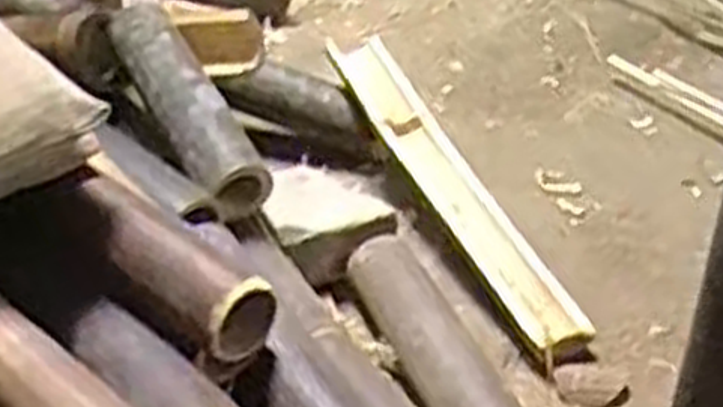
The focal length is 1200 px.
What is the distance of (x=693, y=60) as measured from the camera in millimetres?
1537

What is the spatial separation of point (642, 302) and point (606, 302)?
34mm

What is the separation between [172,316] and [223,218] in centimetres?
25.9

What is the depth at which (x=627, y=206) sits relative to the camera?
125.9 cm

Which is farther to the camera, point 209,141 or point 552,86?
point 552,86

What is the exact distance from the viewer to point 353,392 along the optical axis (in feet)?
2.995

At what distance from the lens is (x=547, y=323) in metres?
1.046

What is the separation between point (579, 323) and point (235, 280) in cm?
38.4

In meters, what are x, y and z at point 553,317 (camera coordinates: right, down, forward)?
(0.170, 0.101, 1.055)

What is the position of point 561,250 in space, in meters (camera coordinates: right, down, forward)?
(0.201, 0.047, 1.202)

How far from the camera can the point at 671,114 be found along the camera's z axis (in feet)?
4.552

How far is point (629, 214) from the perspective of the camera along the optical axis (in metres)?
1.252

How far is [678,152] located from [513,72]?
0.263m

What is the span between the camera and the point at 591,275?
1164 mm

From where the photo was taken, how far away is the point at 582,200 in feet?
4.145

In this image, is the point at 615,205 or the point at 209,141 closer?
the point at 209,141

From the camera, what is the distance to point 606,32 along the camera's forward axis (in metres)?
1.576

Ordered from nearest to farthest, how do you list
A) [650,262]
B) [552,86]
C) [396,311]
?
1. [396,311]
2. [650,262]
3. [552,86]

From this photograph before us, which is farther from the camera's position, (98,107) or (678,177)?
(678,177)

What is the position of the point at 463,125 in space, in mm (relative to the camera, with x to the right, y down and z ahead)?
(116, -89, 1364)

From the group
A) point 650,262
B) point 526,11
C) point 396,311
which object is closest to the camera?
point 396,311

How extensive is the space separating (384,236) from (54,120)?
39.9 centimetres

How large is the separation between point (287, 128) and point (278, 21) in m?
0.314
